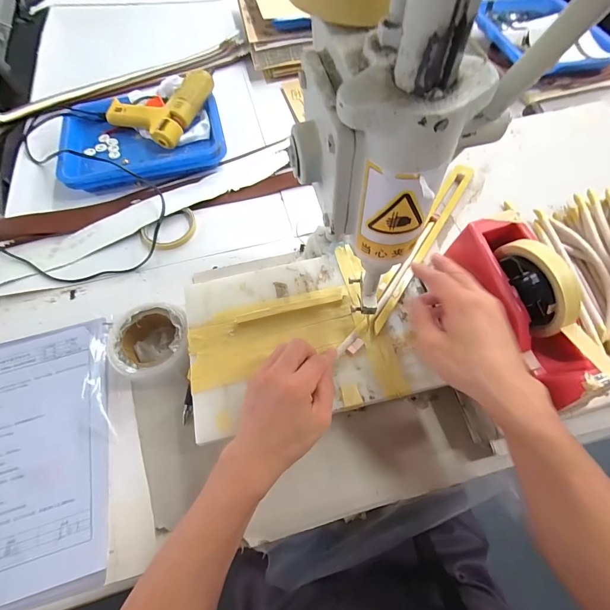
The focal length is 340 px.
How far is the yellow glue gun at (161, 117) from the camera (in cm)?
65.8
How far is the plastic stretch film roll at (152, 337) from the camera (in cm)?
45.2
